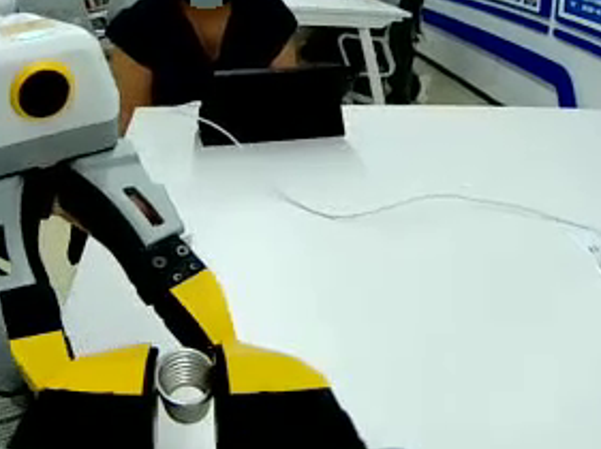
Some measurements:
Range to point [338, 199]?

55.2 centimeters

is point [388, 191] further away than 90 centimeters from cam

no

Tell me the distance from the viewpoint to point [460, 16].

345.6 centimeters

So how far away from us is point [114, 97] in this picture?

18.4 centimeters

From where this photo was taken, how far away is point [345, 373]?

34.1 centimeters

